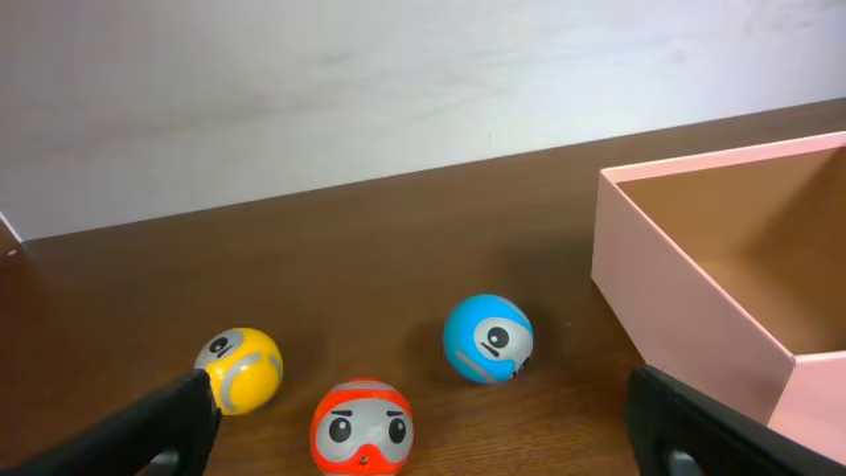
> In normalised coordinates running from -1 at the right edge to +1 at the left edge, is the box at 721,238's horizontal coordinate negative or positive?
negative
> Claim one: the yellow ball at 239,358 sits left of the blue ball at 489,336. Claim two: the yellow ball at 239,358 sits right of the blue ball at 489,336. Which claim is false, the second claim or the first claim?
the second claim
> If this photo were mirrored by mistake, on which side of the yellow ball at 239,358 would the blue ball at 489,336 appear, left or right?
left
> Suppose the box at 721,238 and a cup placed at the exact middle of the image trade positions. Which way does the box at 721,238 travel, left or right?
left
